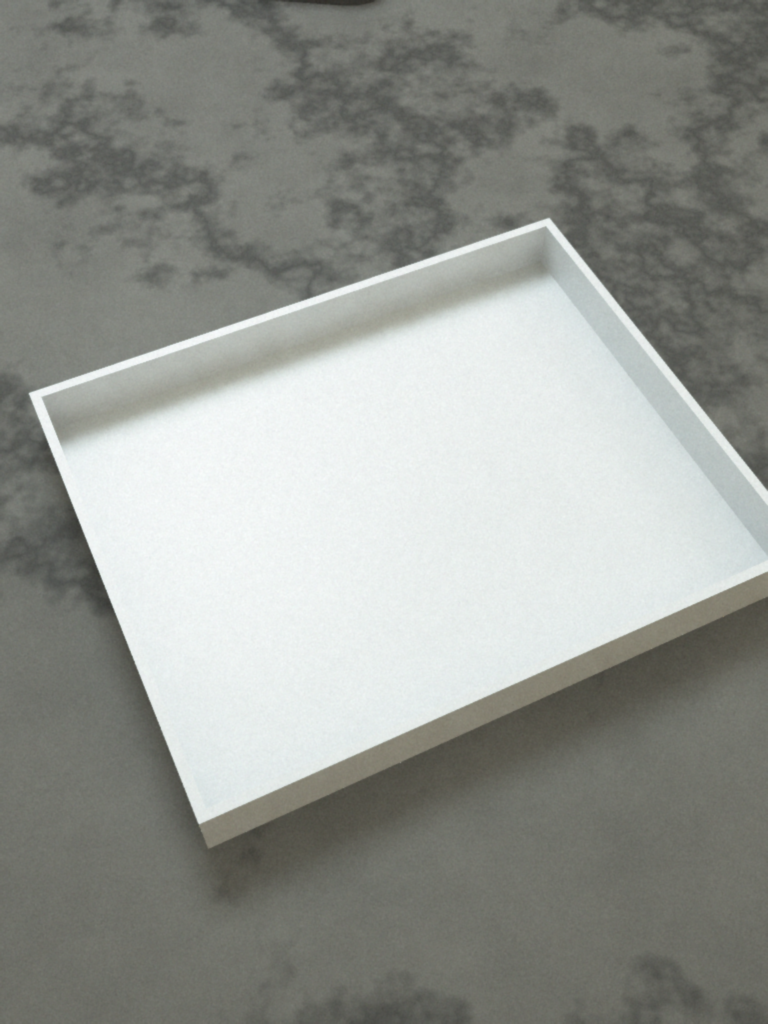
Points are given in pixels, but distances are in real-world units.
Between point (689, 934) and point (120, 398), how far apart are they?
0.279 m

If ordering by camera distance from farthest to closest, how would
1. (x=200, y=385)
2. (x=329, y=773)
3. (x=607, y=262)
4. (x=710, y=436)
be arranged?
1. (x=607, y=262)
2. (x=200, y=385)
3. (x=710, y=436)
4. (x=329, y=773)

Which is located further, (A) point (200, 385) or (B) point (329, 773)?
(A) point (200, 385)

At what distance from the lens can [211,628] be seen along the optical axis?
1.317 ft

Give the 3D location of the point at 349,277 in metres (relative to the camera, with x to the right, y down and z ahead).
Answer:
(-0.015, -0.101, 0.500)

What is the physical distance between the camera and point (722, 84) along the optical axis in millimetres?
575

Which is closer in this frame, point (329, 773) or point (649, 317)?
point (329, 773)

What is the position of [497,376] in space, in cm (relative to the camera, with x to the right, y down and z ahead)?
(4.5, -5.4, 46.5)

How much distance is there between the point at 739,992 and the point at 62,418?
30.7cm

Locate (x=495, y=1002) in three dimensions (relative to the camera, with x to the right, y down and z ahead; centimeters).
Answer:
(3.2, 14.2, 33.7)

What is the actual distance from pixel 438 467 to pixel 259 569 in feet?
0.260

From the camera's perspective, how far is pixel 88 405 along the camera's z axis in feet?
1.467

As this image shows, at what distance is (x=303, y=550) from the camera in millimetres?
419

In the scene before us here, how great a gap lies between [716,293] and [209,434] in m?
0.224

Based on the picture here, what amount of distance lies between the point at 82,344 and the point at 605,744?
26.3 cm

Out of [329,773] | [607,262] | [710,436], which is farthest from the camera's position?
[607,262]

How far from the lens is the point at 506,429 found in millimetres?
450

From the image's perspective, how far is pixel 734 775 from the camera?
14.81 inches

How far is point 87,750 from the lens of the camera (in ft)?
1.245

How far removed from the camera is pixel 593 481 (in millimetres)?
437

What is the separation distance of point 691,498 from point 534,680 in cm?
10.6

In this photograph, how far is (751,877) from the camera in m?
0.358

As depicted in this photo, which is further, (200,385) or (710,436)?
(200,385)
